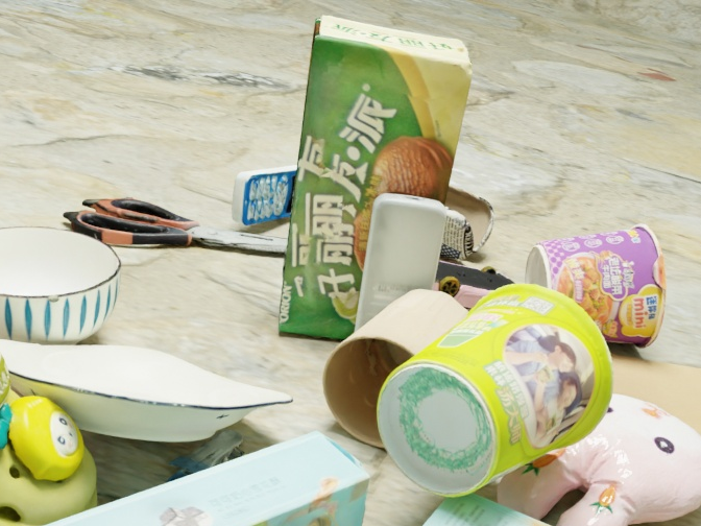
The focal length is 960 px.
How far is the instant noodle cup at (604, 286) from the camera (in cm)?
83.7
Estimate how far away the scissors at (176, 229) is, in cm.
89.5
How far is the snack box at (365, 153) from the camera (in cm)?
73.8
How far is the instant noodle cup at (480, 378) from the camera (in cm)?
56.9
